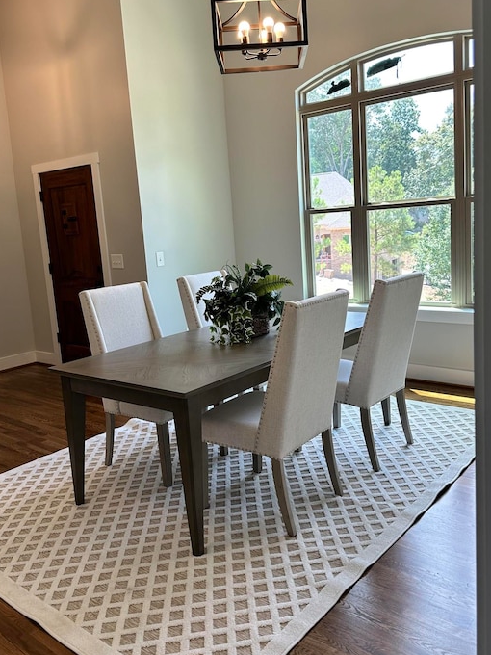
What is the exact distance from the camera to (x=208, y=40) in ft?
16.6

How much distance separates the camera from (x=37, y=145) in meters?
5.45

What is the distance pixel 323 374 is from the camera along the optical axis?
2469mm

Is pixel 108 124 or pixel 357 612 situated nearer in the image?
pixel 357 612

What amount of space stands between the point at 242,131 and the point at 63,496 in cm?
369

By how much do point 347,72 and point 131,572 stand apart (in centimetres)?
413

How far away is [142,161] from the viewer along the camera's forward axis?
4590 millimetres

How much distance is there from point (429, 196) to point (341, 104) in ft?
3.75

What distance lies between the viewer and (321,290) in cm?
511

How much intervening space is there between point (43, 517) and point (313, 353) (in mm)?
1599

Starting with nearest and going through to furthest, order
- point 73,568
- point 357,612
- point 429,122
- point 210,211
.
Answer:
point 357,612 < point 73,568 < point 429,122 < point 210,211

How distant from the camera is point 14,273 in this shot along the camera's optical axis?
5930 millimetres

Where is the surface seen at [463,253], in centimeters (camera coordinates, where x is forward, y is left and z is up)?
(416, -169, 57)

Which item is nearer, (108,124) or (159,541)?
(159,541)

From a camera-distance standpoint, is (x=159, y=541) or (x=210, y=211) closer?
(x=159, y=541)

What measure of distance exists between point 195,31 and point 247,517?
4.33 metres

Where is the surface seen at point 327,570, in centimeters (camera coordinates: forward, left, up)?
(219, -33, -96)

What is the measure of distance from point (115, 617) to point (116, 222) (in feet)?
11.5

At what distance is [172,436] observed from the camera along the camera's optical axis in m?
3.71

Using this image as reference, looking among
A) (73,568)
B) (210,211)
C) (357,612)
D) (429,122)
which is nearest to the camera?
(357,612)

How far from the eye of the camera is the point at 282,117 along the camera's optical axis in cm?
489

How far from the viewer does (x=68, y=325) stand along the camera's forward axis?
222 inches

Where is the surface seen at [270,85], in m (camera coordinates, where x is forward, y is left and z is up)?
(4.91, -0.23, 2.22)
